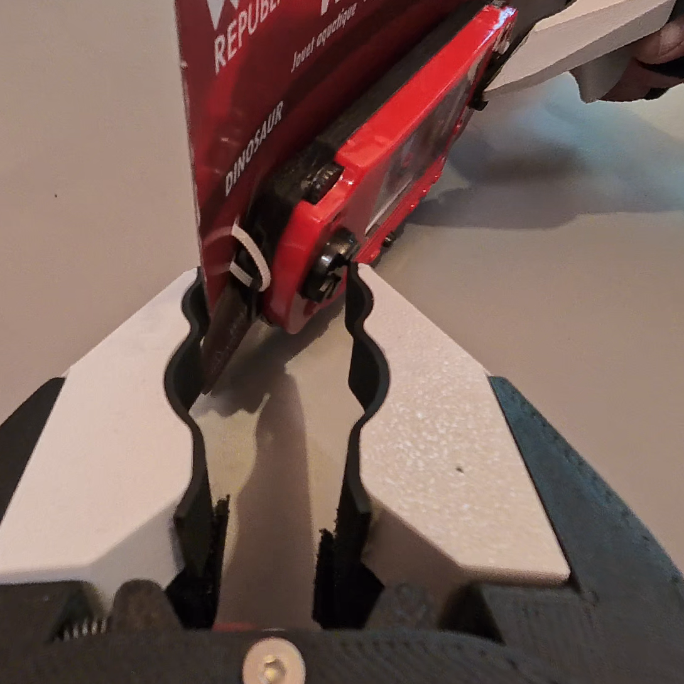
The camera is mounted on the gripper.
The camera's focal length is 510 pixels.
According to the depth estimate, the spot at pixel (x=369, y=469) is seventy-seven millimetres from the camera.
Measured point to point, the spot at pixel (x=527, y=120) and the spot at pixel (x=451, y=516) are two hundred ninety-three millimetres apart.
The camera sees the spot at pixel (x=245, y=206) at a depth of one hundred eighteen millimetres.
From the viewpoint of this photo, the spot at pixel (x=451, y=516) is seventy-two millimetres away.
